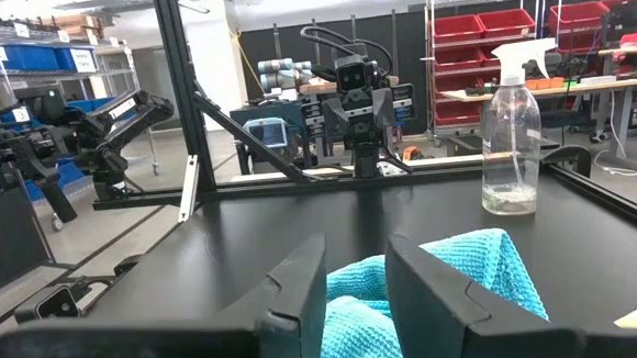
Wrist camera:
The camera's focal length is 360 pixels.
Question: Checking: how far is the spot at (120, 60) from my camera right now? Round it.
Answer: 426 centimeters

Question: Checking: how far is the spot at (615, 202) from my camera right now? Round it.
Answer: 52 centimeters

Question: Checking: how far is the spot at (475, 344) from my camera right now? Round it.
Answer: 5 centimeters

Question: Checking: how far is the spot at (606, 144) from my camera right now? Round it.
Answer: 341 centimeters

